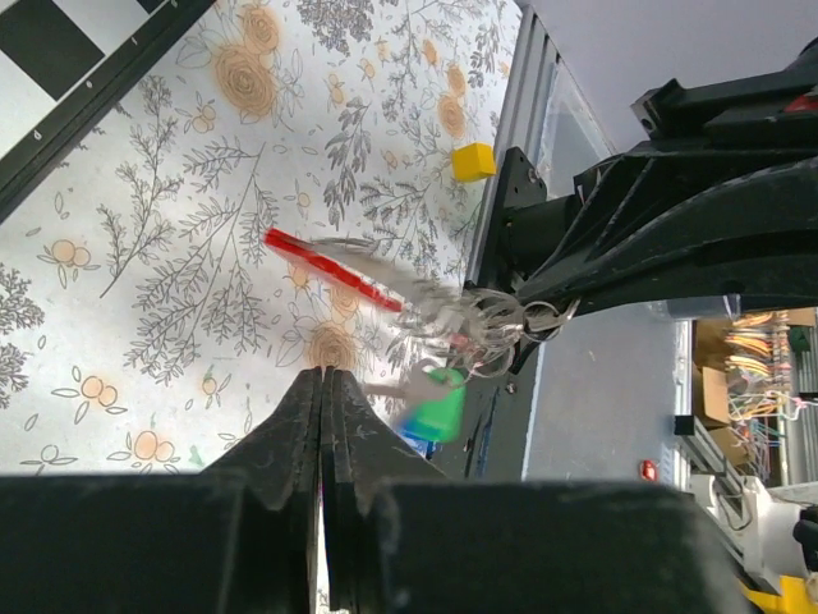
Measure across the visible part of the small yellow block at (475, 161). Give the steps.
Real size ≈ 3.5 cm
Endpoints: (453, 167), (494, 157)
Size in pixels = √((494 - 453)² + (167 - 157)²) = 42 px
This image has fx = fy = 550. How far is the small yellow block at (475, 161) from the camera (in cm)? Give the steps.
Distance from the camera = focal length × real size / size in pixels = 550 × 3.5 / 42 = 45.8 cm
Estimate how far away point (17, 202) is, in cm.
21.2
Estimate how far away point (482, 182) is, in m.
0.50
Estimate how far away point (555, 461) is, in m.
0.52
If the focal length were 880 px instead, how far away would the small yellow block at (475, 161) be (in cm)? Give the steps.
Distance from the camera = focal length × real size / size in pixels = 880 × 3.5 / 42 = 73.3 cm
